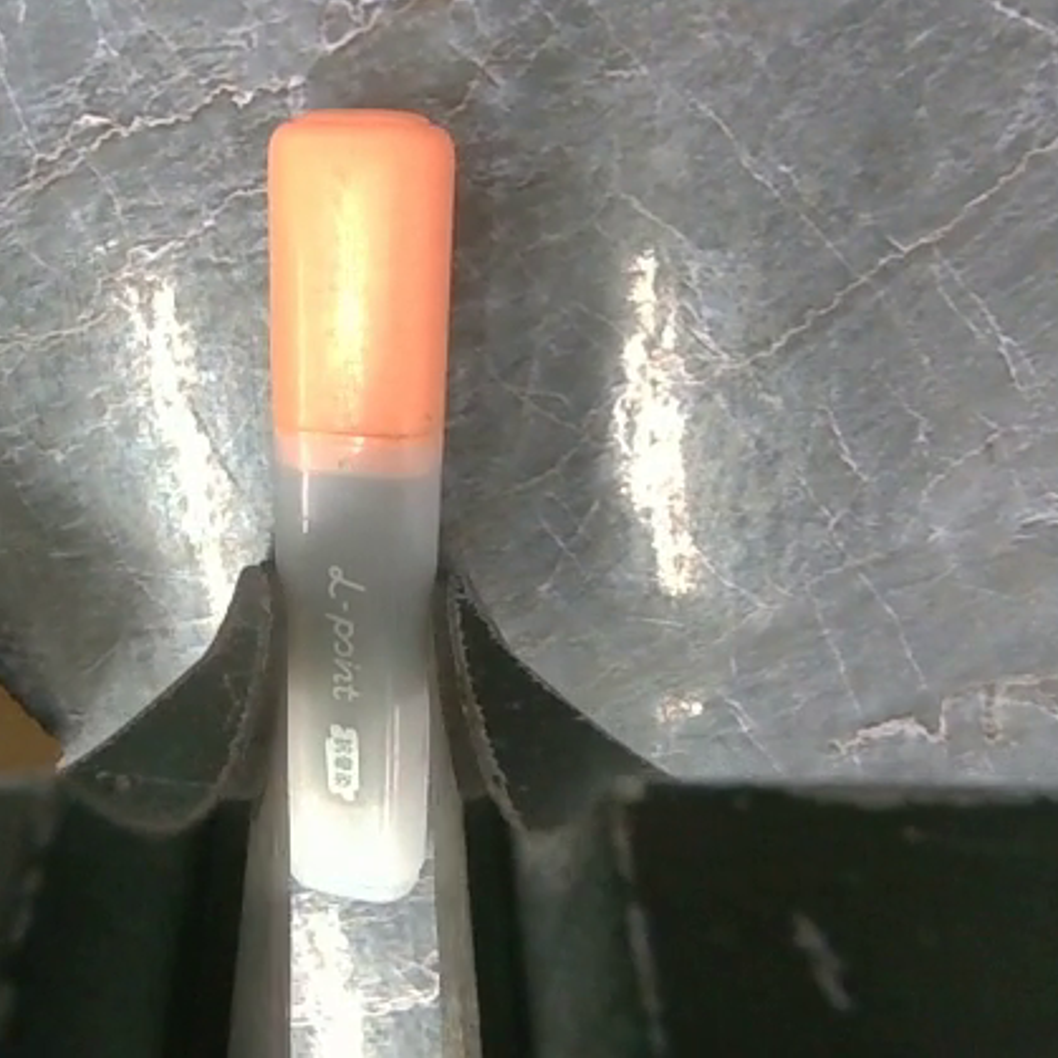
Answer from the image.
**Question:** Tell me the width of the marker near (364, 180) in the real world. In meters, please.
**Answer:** 0.022 m

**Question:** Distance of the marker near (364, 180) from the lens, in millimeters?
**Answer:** 118 mm

